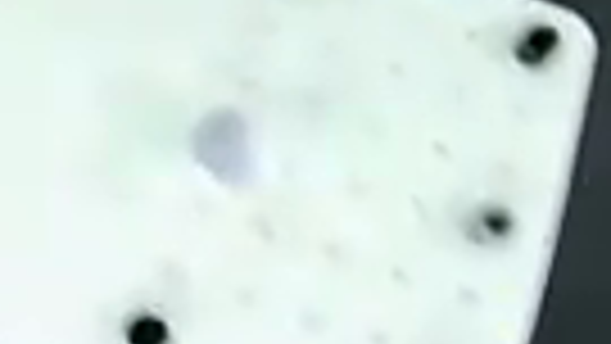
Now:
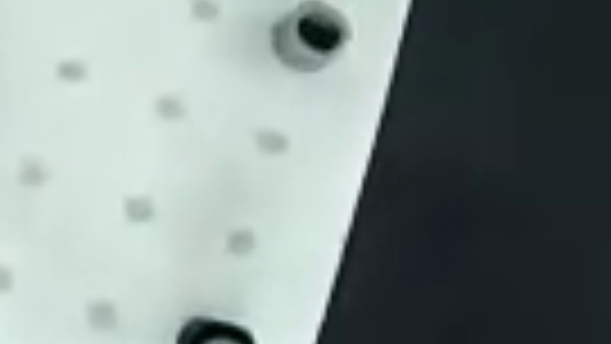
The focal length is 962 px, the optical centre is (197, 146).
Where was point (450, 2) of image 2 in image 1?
[592, 196]
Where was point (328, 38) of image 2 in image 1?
[502, 226]
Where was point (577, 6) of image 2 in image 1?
out of view
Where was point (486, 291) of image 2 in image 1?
out of view
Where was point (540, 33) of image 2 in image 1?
out of view
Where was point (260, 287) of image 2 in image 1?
out of view
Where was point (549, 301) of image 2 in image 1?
out of view
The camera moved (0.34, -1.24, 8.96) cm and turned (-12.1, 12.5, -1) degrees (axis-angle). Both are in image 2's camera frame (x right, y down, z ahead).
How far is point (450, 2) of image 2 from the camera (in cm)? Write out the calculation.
Same point in image 1: (592, 196)
Lens distortion: too large to triangulate
Depth ~ 19.8 cm
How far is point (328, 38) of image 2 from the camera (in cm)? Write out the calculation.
Same point in image 1: (502, 226)
Lens distortion: too large to triangulate
Depth ~ 17.5 cm
